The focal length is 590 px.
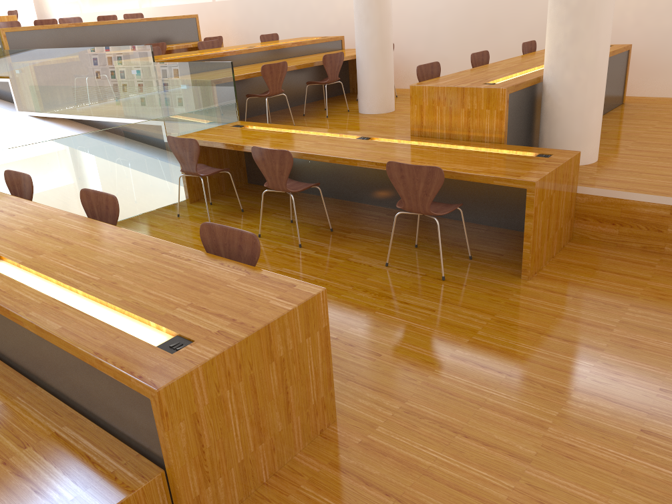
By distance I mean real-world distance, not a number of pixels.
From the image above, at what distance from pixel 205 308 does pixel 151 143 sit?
335cm

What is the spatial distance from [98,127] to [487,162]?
5.44m

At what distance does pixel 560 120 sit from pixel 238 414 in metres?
3.34

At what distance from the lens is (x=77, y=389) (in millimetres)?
2078

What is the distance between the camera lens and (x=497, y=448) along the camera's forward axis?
87.4 inches

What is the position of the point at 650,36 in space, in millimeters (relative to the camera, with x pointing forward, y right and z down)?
(6515, 3448, -2367)

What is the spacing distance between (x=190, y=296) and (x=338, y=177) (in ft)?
10.0

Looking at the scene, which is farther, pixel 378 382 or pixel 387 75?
pixel 387 75

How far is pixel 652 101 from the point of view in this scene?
6.44 metres

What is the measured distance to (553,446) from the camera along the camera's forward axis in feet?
7.27

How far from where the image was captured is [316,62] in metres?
6.86

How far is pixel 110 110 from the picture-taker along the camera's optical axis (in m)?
6.73

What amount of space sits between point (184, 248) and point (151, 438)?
1.03 metres

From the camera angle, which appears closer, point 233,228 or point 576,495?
point 576,495

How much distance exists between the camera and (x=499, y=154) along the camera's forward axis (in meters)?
3.85

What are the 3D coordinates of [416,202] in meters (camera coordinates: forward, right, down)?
(3.53, 0.48, -0.29)

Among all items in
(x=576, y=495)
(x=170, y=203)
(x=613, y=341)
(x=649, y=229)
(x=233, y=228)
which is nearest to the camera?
(x=576, y=495)

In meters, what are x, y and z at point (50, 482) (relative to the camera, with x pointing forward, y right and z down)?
(1.80, -0.87, 0.70)

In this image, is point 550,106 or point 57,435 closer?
point 57,435

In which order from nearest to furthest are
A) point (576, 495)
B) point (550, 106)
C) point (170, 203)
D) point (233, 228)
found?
point (576, 495)
point (233, 228)
point (550, 106)
point (170, 203)

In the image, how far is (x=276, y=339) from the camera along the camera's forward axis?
6.67 feet

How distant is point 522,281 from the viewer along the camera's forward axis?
3.49 m

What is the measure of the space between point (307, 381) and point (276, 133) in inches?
124
